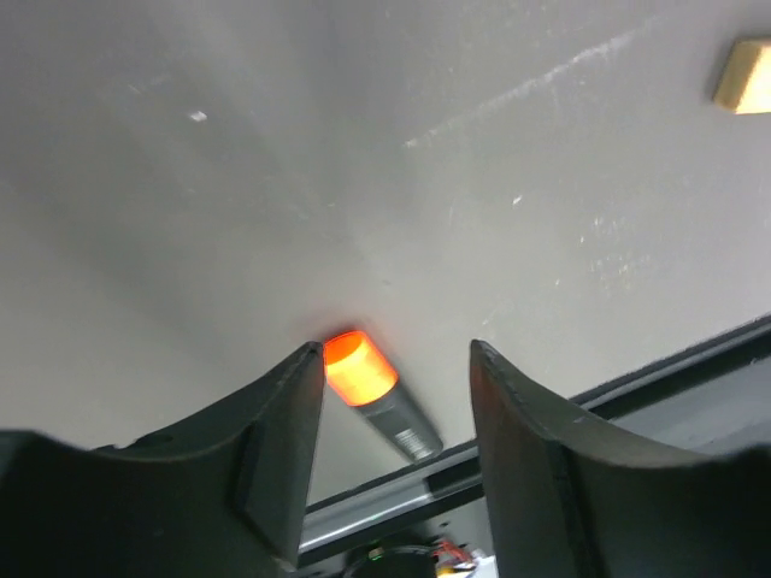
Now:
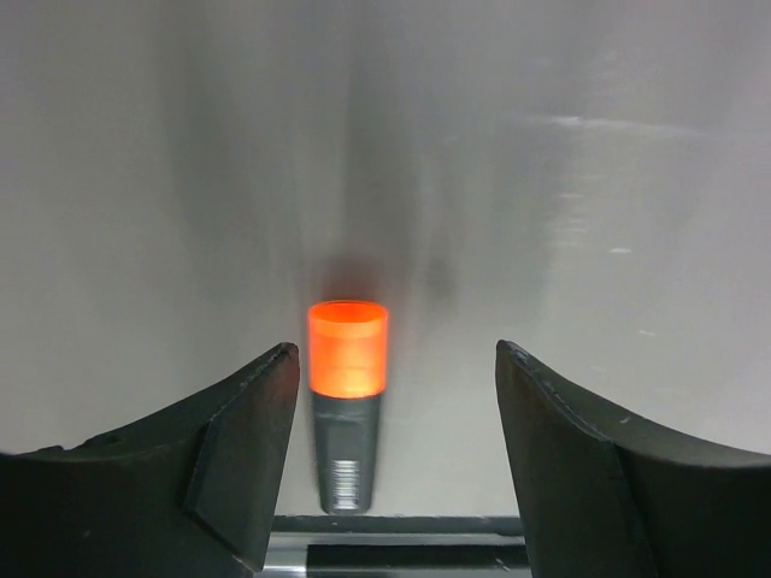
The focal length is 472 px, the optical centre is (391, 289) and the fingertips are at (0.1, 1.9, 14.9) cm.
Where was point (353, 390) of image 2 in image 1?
[378, 392]
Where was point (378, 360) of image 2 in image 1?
[382, 367]
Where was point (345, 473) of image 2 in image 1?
[408, 438]
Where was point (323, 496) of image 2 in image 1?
[405, 454]
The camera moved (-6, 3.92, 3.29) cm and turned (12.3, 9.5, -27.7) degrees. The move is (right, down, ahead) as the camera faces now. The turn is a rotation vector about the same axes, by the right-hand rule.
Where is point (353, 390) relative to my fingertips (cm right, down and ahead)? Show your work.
Match in image 1: (378, 392)
Lens distortion: small
Corrected for the turn = (378, 392) rotated by (-12.3, -9.5, 27.7) degrees = (220, 466)
Parallax in x = 220 - 353 = -133 px
Pixels from centre = 220 - 391 = -171 px
Depth = (focal length * move right - pixels from centre * move ahead) / parallax = (472 * (-6) - (-171) * 3.29) / (-133) = (-2832 - (-562.59)) / (-133) = -2269.41 / (-133) = 17.1 cm
Right of the camera = (x - centre x) * depth / focal length = (353 - 391) * 17.1 / 472 = -1.4 cm
Down from the camera = (y - centre y) * depth / focal length = (390 - 289) * 17.1 / 472 = 3.7 cm
From the fingertips = (right, down, depth) - fingertips = (-1.4, 3.7, 17.1) - (0.1, 1.9, 14.9) = (-1.5, 1.8, 2.2) cm
Between the fingers? no
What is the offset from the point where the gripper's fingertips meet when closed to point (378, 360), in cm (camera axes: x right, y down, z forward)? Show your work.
Match in image 1: (382, 367)
Lens distortion: small
Corrected for the turn = (382, 367) rotated by (-12.3, -9.5, 27.7) degrees = (239, 442)
Parallax in x = 239 - 378 = -139 px
Pixels from centre = 239 - 391 = -152 px
Depth = (focal length * move right - pixels from centre * move ahead) / parallax = (472 * (-6) - (-152) * 3.29) / (-139) = (-2832 - (-500.08)) / (-139) = -2331.92 / (-139) = 16.8 cm
Right of the camera = (x - centre x) * depth / focal length = (378 - 391) * 16.8 / 472 = -0.5 cm
Down from the camera = (y - centre y) * depth / focal length = (360 - 289) * 16.8 / 472 = 2.5 cm
From the fingertips = (right, down, depth) - fingertips = (-0.5, 2.5, 16.8) - (0.1, 1.9, 14.9) = (-0.6, 0.6, 1.9) cm
Between the fingers? no
